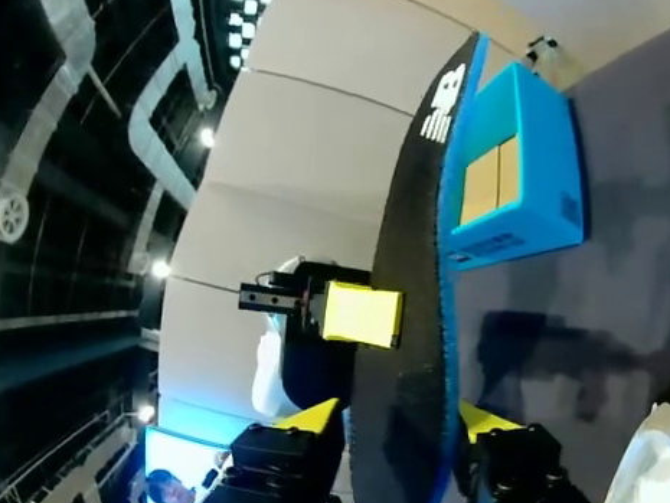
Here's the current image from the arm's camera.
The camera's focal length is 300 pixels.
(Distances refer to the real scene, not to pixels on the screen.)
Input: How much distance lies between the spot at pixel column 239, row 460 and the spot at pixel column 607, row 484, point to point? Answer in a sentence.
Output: The spot at pixel column 239, row 460 and the spot at pixel column 607, row 484 sit about 0.40 m from each other.
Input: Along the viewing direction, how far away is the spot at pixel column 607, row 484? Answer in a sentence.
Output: The spot at pixel column 607, row 484 appears at a camera distance of 0.16 m.
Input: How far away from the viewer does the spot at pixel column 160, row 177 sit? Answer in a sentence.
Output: The distance from the camera to the spot at pixel column 160, row 177 comes out to 4.50 m.
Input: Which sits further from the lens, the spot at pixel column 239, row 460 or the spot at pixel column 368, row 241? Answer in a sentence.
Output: As for the spot at pixel column 368, row 241 and the spot at pixel column 239, row 460, the farther away is the spot at pixel column 368, row 241.
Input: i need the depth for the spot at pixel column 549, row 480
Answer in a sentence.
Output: From the lens, the spot at pixel column 549, row 480 is about 0.05 m away.
